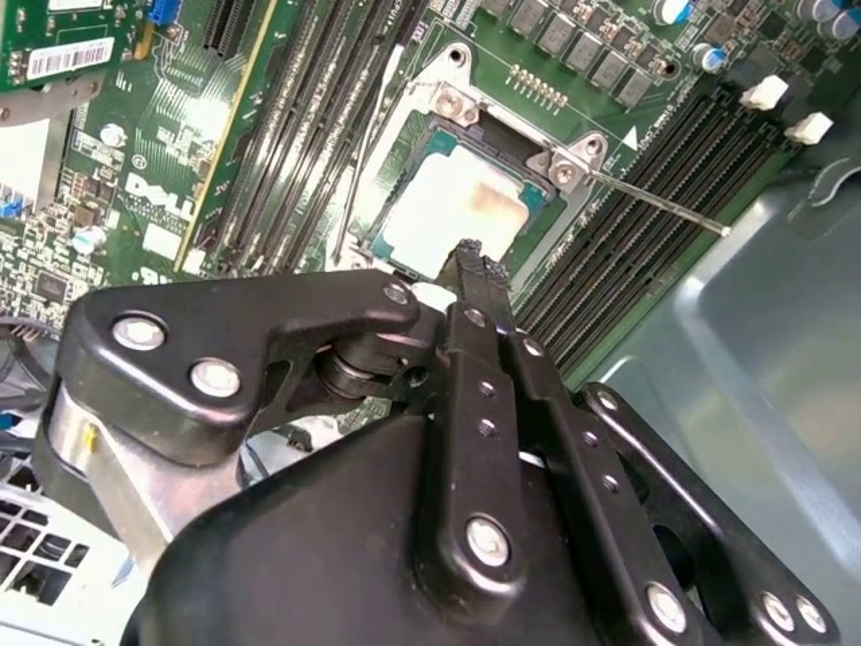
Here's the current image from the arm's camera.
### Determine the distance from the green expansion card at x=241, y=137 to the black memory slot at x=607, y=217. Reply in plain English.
The direct distance between the green expansion card at x=241, y=137 and the black memory slot at x=607, y=217 works out to 131 mm.

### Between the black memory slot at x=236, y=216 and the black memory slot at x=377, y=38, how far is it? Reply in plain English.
The distance from the black memory slot at x=377, y=38 to the black memory slot at x=236, y=216 is 81 mm.

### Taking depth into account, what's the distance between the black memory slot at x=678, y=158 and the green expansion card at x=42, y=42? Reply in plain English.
The segment joining the black memory slot at x=678, y=158 and the green expansion card at x=42, y=42 has a length of 186 mm.

